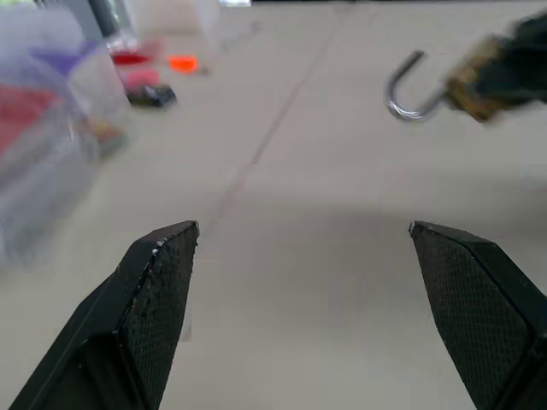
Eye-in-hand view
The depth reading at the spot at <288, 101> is 0.345 metres.
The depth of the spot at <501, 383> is 0.062 metres.
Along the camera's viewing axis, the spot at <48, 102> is 0.236 metres out.
